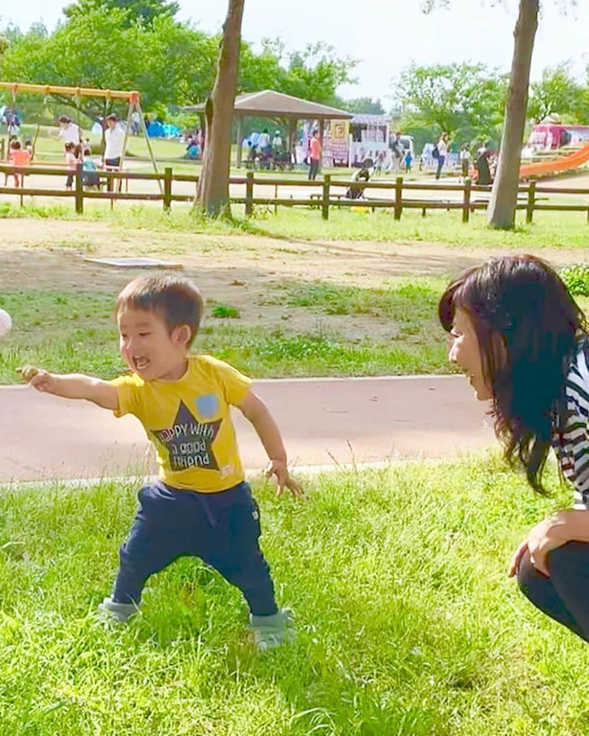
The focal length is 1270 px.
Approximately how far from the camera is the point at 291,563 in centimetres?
440

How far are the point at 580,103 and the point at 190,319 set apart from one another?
229ft

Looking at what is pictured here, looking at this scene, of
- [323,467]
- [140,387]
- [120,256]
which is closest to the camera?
[140,387]

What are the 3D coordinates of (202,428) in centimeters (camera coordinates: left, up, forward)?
(27, -18, 371)

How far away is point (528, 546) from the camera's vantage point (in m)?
3.24

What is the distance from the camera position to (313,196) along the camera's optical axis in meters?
30.2

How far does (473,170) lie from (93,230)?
1276 inches

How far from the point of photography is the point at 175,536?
3.73m

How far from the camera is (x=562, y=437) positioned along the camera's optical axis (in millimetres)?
2962

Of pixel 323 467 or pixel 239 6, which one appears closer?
pixel 323 467

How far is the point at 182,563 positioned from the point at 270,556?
32cm

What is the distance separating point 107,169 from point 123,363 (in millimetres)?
22146

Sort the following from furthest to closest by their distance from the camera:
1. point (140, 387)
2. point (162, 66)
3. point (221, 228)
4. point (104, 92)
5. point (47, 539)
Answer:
1. point (162, 66)
2. point (104, 92)
3. point (221, 228)
4. point (47, 539)
5. point (140, 387)

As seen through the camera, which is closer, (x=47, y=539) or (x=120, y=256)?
(x=47, y=539)

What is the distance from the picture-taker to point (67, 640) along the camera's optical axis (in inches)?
143

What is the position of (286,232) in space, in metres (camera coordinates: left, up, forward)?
(0.15, 2.36, 22.13)

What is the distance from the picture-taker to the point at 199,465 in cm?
373

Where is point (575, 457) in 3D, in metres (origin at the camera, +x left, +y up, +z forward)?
(-0.66, -0.21, 2.99)

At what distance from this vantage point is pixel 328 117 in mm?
46666

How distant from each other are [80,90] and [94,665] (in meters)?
24.6

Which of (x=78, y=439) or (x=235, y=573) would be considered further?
(x=78, y=439)

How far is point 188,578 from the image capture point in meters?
4.25

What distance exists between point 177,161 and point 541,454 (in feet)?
170
